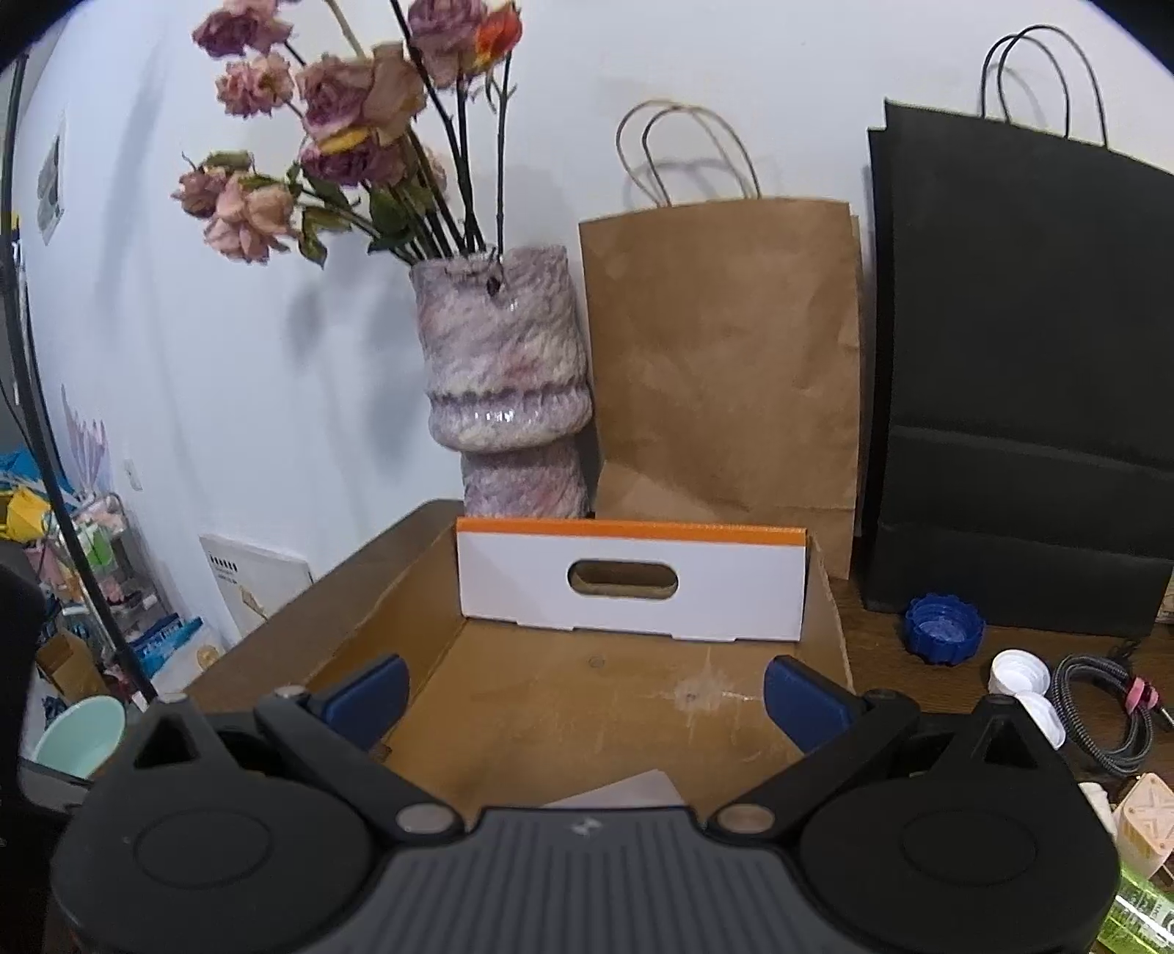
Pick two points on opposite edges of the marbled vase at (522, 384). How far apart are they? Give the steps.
Real size ≈ 12.4 cm
Opposite edges: (428, 396), (586, 377)
Size in the image = √((586 − 428)² + (396 − 377)²) = 159 px
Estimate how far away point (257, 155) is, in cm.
50.1
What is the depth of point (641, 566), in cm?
34.7
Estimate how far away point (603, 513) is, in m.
0.458
